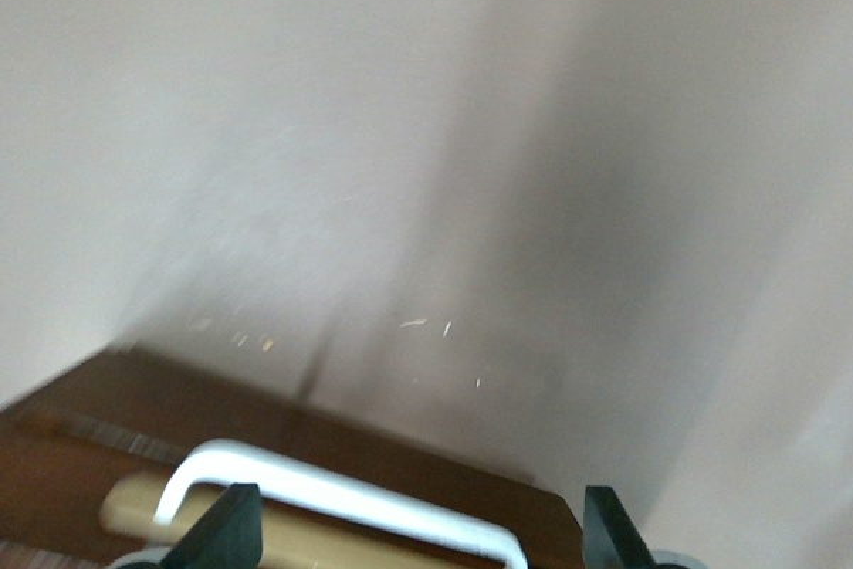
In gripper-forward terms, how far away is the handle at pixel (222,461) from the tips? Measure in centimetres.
The handle at pixel (222,461) is 5.7 cm ahead.

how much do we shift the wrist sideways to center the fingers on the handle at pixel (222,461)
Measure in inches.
It's 3.4 in left.

